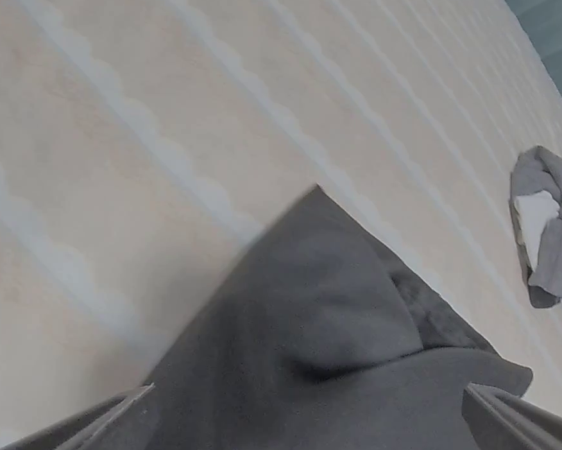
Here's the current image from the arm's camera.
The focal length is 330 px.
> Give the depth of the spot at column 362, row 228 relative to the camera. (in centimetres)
Approximately 22.1 centimetres
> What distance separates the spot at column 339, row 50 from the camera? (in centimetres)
Approximately 26.4 centimetres
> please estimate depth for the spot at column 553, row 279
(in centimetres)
Approximately 32.6 centimetres
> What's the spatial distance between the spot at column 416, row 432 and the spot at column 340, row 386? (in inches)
Approximately 3.0 inches
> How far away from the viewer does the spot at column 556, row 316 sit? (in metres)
Approximately 0.417 metres
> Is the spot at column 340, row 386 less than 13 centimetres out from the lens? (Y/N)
N
